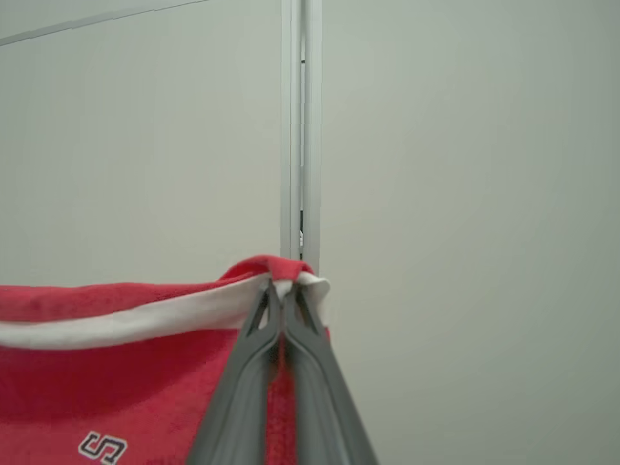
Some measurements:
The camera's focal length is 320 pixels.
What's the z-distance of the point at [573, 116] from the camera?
around 47.2 centimetres
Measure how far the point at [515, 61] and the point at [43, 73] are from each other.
around 78.8 centimetres
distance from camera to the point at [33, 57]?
around 52.7 centimetres
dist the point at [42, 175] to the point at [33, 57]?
around 22.0 centimetres
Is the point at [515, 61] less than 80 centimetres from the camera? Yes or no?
yes
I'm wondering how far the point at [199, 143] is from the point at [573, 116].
around 55.5 centimetres
